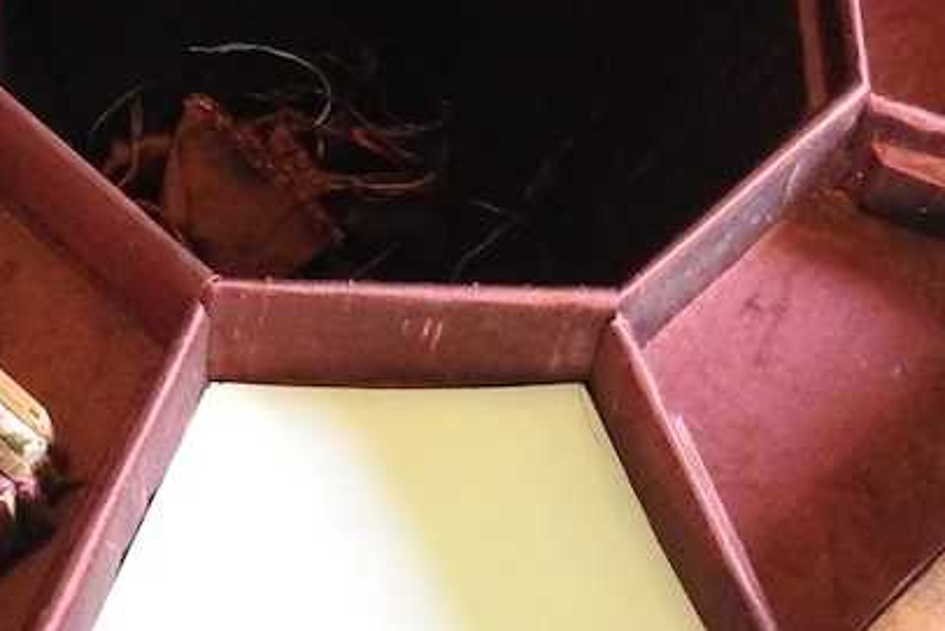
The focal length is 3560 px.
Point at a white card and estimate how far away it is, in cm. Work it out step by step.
Pixel: (399, 548)
Opposite edges: (133, 543), (664, 552)
Span in the image = √((664 − 133)² + (552 − 543)²) = 531 px
Real span ≈ 10.6 cm
Depth = focal length × real span ÷ span in the image = 3560 × 10.6 ÷ 531 = 71.1 cm
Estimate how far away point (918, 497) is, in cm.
72.4
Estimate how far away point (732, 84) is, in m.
0.83
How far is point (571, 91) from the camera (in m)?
0.91
